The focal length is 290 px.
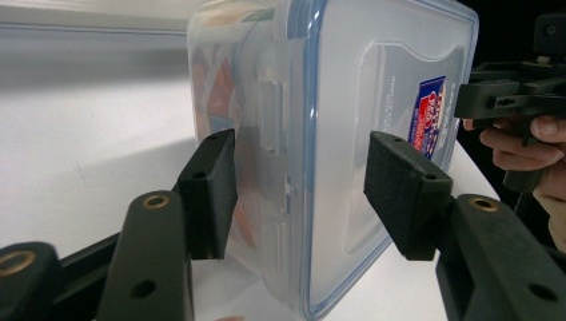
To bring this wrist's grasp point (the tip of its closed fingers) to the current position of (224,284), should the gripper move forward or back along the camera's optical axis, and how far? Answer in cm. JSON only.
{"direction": "forward", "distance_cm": 3.5}

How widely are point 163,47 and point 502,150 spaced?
0.989 ft

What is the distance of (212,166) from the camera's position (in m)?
0.085

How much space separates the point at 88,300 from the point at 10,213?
0.252 feet

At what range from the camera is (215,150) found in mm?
95

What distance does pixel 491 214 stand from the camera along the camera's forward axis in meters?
0.070

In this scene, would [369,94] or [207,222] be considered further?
[369,94]

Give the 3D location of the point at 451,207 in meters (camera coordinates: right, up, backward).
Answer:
(0.045, -0.012, -0.076)

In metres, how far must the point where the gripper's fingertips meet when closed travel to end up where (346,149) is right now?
0.024

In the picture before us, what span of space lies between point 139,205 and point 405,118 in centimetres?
15.5

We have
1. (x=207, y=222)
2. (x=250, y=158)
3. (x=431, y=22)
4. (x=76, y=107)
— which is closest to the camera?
(x=207, y=222)

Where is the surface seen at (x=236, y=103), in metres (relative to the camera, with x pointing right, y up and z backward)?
(-0.018, 0.022, -0.111)

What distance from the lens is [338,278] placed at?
0.149 metres

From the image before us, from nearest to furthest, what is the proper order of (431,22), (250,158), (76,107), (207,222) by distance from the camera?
(207,222)
(250,158)
(76,107)
(431,22)

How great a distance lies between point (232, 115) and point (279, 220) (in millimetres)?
45

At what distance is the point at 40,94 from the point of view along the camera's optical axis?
0.453 ft

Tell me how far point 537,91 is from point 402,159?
0.583ft

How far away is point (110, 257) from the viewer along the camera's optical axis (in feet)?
0.235

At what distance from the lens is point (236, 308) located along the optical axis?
140 mm

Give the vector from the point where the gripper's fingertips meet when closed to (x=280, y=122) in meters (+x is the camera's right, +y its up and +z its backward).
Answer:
(-0.005, 0.008, 0.013)

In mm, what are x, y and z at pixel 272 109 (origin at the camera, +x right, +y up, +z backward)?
(-3, 17, -96)

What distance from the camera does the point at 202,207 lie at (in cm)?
8.1

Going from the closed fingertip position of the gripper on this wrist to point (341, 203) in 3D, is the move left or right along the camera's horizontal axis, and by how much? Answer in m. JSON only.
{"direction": "right", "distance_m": 0.021}

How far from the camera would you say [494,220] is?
6.8 centimetres

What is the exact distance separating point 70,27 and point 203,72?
0.311ft

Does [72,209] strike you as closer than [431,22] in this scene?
Yes
